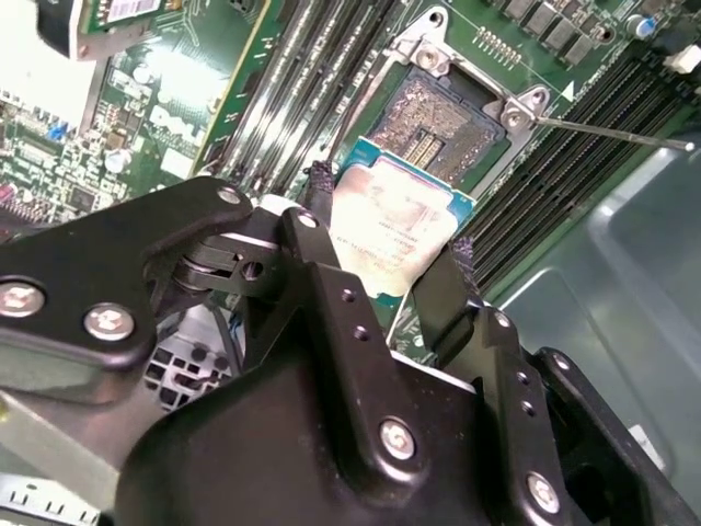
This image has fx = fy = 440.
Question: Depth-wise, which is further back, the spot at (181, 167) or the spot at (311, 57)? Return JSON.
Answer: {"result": "spot at (181, 167)"}

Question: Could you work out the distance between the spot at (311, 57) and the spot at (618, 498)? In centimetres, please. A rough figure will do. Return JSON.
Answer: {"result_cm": 17}

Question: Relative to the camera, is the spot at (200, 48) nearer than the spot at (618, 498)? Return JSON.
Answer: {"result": false}

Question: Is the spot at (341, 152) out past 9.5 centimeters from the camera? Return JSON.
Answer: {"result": true}

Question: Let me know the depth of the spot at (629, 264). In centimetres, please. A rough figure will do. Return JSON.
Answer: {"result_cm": 19}

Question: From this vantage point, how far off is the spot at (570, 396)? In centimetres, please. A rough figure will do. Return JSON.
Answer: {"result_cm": 10}

